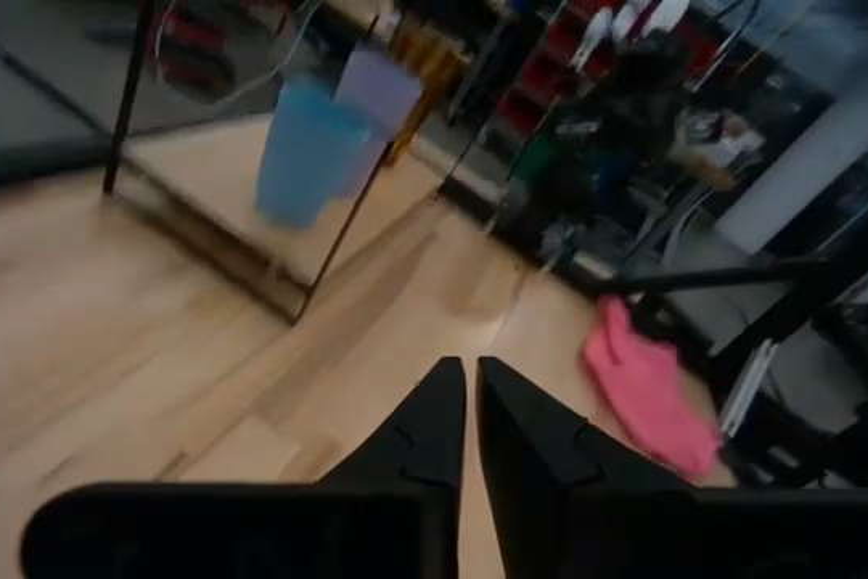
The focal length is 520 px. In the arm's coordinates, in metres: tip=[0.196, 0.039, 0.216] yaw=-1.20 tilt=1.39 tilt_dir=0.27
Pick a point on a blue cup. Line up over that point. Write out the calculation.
Blue cup: pixel (320, 131)
Going straight down, the gripper lands: below the image
Error right in the image ≈ -0.063 m
Error up in the image ≈ 0.318 m
Image right, in the arm's axes = (cos(yaw), sin(yaw)) = (cos(-1.20), sin(-1.20)) = (0.362, -0.932)
Image up, in the arm's axes = (-sin(yaw), cos(yaw)) = (0.932, 0.362)
Move = error right · image right + error up · image up = -0.063 · (0.362, -0.932) + 0.318 · (0.932, 0.362) = (0.274, 0.174) m
Target = tip + move = (0.196, 0.039) + (0.274, 0.174) = (0.470, 0.213) m
Distance to move = √(0.274² + 0.174²) = 0.325 m
Lined up before moving (within 0.02 m)? 0.325 ≥ 0.02, so no
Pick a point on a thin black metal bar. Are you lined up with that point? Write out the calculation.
Thin black metal bar: pixel (139, 49)
Going straight down, the gripper lands: below the image
Error right in the image ≈ -0.207 m
Error up in the image ≈ 0.339 m
Image right, in the arm's axes = (cos(yaw), sin(yaw)) = (cos(-1.20), sin(-1.20)) = (0.362, -0.932)
Image up, in the arm's axes = (-sin(yaw), cos(yaw)) = (0.932, 0.362)
Move = error right · image right + error up · image up = -0.207 · (0.362, -0.932) + 0.339 · (0.932, 0.362) = (0.241, 0.316) m
Target = tip + move = (0.196, 0.039) + (0.241, 0.316) = (0.437, 0.355) m
Distance to move = √(0.241² + 0.316²) = 0.397 m
Lined up (within 0.02 m)? 0.397 ≥ 0.02, so no
